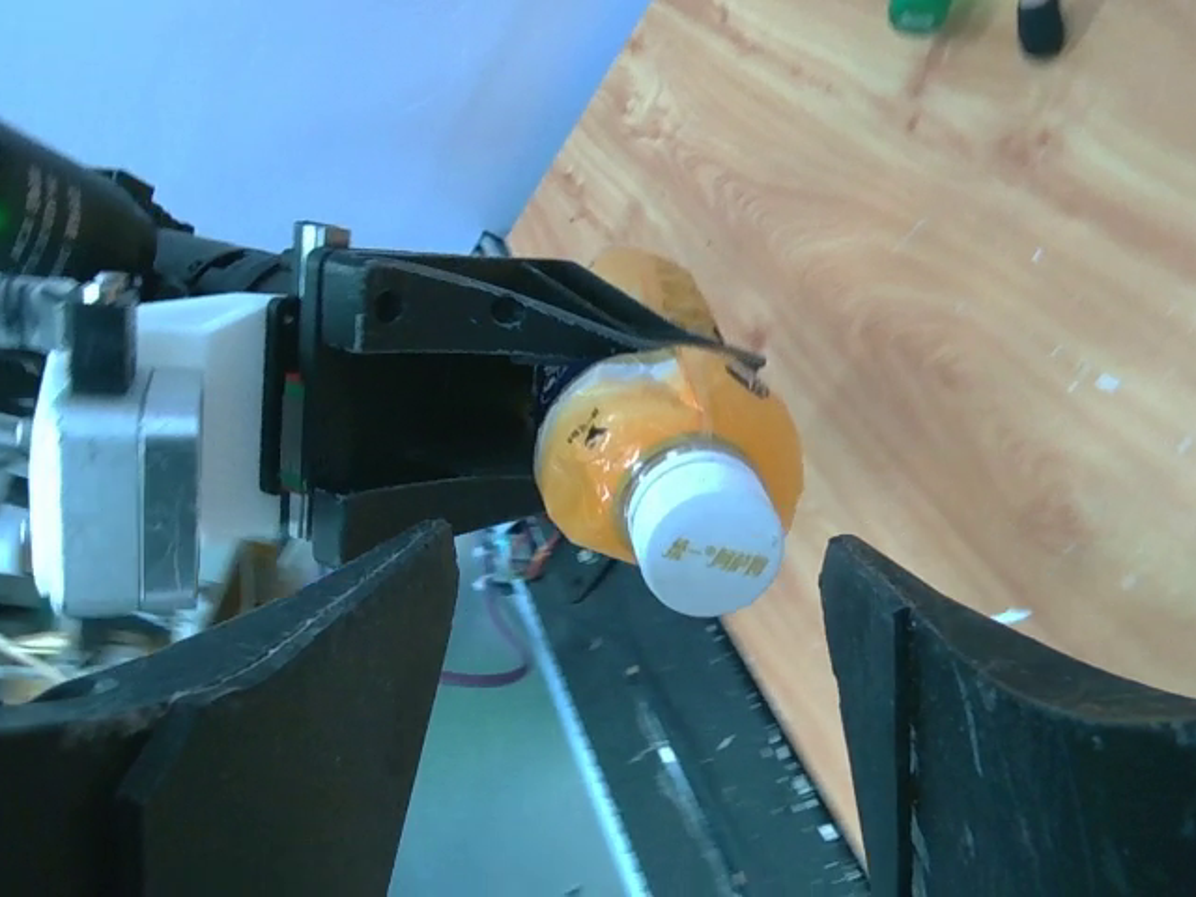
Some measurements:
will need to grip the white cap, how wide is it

About 1.2 inches, judging by the image.

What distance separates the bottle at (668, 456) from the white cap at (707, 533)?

It comes to 0.8 inches.

